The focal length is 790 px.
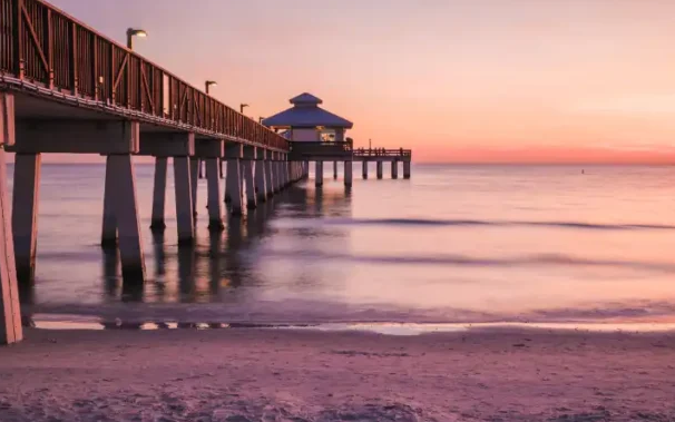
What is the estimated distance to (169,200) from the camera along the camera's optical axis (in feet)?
254

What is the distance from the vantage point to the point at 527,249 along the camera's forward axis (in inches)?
1380

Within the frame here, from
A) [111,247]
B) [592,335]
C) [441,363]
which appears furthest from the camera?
[111,247]

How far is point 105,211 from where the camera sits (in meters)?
33.4

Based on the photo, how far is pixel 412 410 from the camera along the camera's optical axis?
8074 mm

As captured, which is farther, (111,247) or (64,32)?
(111,247)

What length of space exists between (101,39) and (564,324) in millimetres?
12422

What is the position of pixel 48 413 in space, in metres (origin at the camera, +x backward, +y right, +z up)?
(-7.59, -2.78, -1.95)

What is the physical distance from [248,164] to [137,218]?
33.1 metres

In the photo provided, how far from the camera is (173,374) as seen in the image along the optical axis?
9839 mm

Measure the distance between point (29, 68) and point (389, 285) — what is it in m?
13.1

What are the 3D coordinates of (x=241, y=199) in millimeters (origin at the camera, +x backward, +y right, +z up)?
(-48656, -5924, 684)

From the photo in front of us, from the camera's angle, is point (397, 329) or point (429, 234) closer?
point (397, 329)

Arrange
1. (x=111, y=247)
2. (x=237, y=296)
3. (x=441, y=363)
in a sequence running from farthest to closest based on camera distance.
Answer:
(x=111, y=247) → (x=237, y=296) → (x=441, y=363)

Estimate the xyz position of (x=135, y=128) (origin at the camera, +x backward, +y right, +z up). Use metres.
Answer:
(-22.39, -5.74, 2.34)

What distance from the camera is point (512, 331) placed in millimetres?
15380

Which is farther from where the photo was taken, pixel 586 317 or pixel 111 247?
pixel 111 247

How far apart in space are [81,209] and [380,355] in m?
56.4

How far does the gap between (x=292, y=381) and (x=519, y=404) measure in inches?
105

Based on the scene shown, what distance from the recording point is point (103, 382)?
30.0ft

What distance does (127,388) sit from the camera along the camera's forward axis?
29.1 ft

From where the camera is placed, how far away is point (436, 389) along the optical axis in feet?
30.5

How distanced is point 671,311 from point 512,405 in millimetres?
13114
